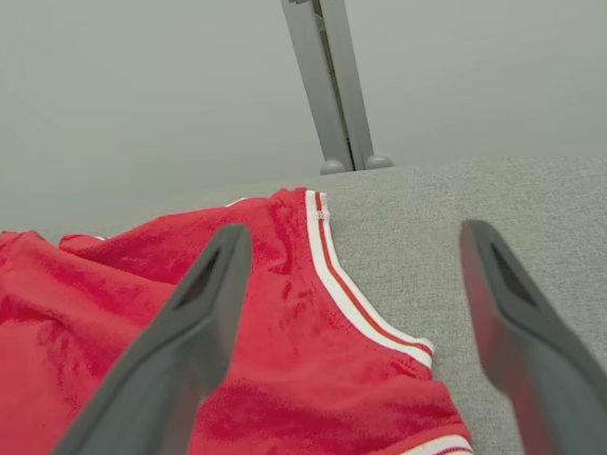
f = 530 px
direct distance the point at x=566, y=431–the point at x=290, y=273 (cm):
27.2
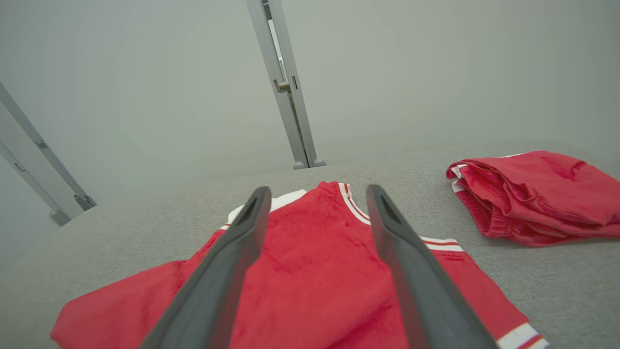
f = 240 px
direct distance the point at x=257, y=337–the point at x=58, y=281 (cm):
36.6
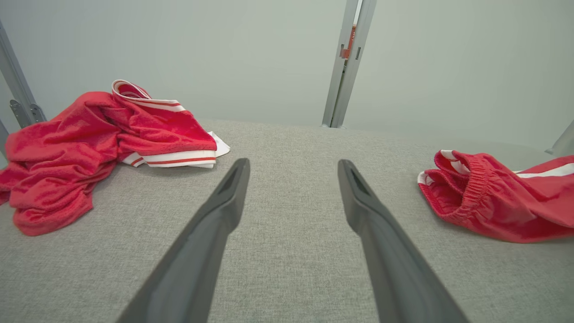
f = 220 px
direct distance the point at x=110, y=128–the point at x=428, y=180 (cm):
42.9
